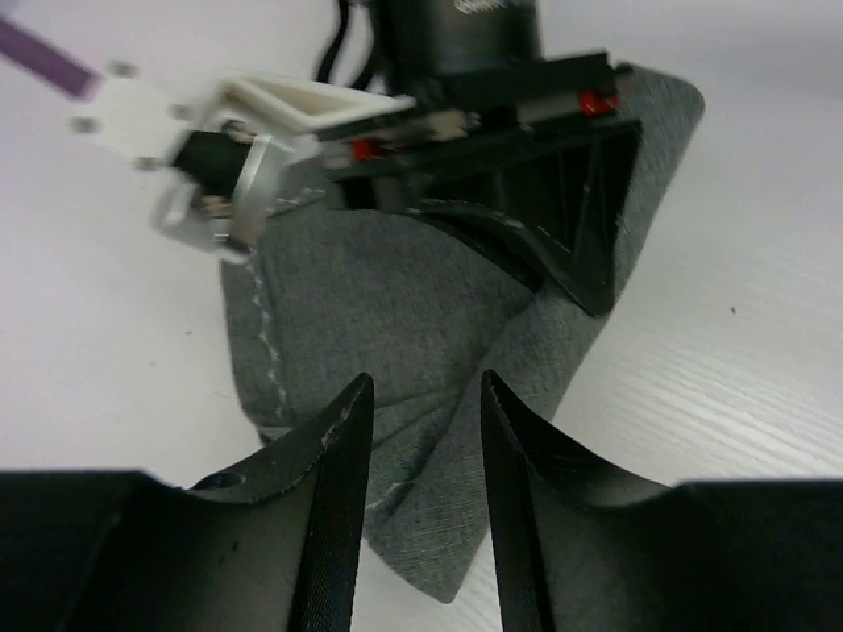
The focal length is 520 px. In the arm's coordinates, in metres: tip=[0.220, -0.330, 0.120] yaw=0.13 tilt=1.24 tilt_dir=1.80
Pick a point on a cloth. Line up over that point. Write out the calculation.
Cloth: at (344, 295)
Where the gripper would land: (487, 429)
Offset right in the image ≈ -0.075 m
Offset up in the image ≈ 0.075 m
Image right, in the arm's axes = (cos(yaw), sin(yaw)) = (cos(0.13), sin(0.13)) = (0.992, 0.130)
Image up, in the arm's axes = (-sin(yaw), cos(yaw)) = (-0.130, 0.992)
Move = offset right × image right + offset up × image up = -0.075 × (0.992, 0.130) + 0.075 × (-0.130, 0.992) = (-0.084, 0.065) m
New position = tip + move = (0.220, -0.330) + (-0.084, 0.065) = (0.136, -0.265) m
Length of the move = √((-0.084)² + 0.065²) = 0.106 m
Lined up already (within 0.02 m)? 0.106 ≥ 0.02, so no
